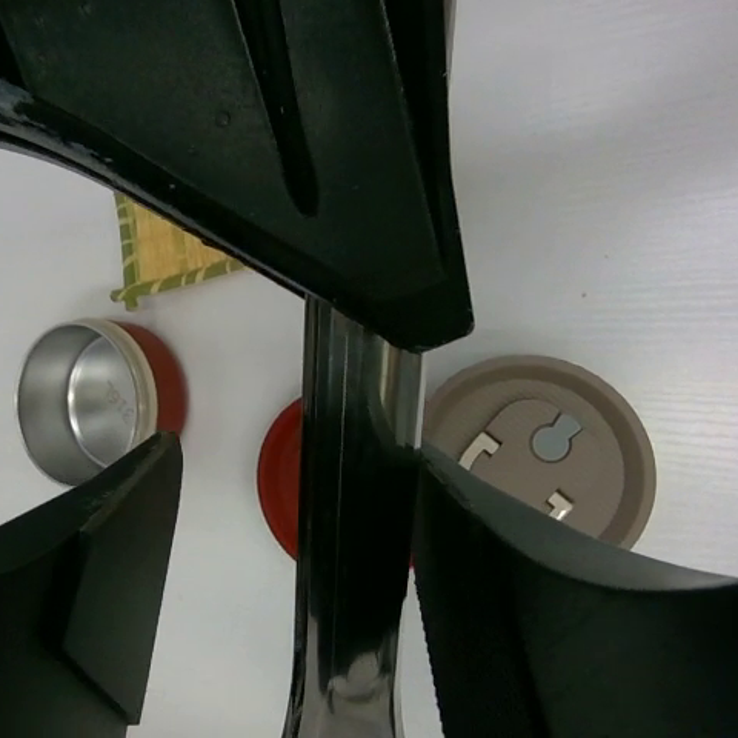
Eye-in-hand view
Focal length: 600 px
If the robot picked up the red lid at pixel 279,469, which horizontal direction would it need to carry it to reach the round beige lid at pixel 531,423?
right
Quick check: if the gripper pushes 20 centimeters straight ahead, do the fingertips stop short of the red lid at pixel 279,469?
nope
